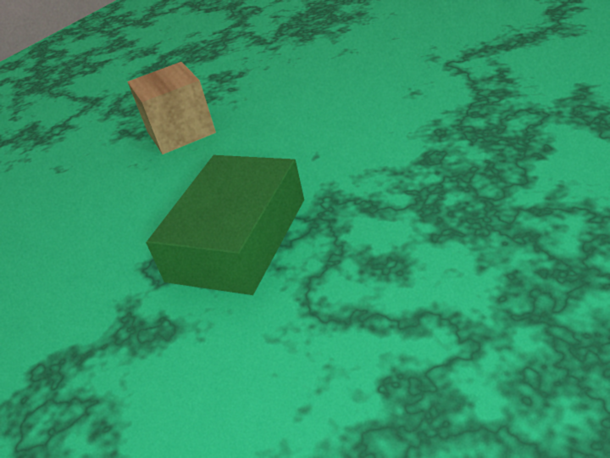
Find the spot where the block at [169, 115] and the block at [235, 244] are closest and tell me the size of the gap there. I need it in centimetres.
Roughly 6.8 cm
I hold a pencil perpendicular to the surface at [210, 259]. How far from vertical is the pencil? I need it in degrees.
Roughly 90°
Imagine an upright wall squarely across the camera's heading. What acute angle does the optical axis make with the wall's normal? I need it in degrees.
Roughly 39°
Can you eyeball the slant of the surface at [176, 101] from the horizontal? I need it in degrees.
Roughly 90°
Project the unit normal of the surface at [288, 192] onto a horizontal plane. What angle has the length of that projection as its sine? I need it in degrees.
Roughly 90°
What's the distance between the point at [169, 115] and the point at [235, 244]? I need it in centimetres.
Roughly 14.3 cm
